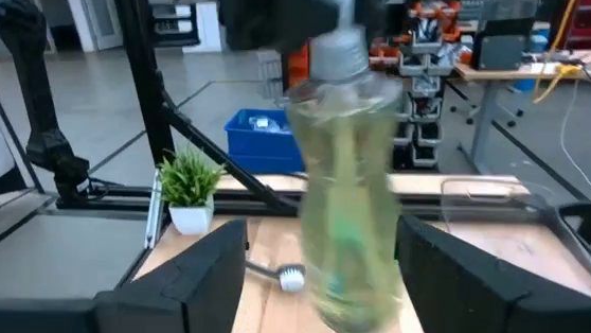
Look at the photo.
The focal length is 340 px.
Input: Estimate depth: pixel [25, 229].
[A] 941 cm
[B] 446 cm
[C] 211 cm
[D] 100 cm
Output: [C] 211 cm
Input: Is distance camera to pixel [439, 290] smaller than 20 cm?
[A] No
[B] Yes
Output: [B] Yes
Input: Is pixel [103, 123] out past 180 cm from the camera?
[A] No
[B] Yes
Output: [B] Yes
